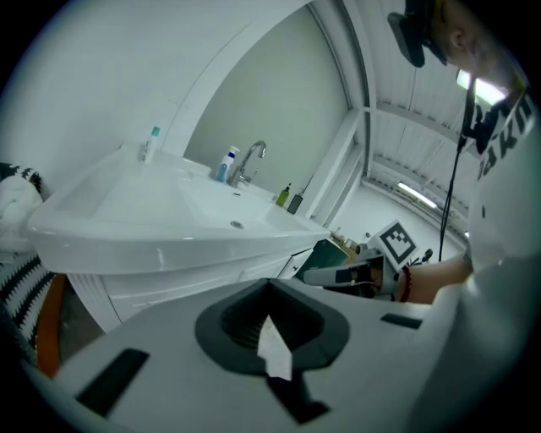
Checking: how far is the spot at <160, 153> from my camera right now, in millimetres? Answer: The spot at <160, 153> sits about 384 millimetres away.
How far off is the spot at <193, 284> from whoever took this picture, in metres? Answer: Maybe 0.226 metres.
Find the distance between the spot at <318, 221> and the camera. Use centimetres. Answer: Estimated at 268.8 centimetres.
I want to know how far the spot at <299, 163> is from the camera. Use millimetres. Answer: Somewhere near 1371 millimetres.
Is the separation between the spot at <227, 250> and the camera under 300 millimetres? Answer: yes
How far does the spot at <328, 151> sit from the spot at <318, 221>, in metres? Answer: roughly 1.498 metres
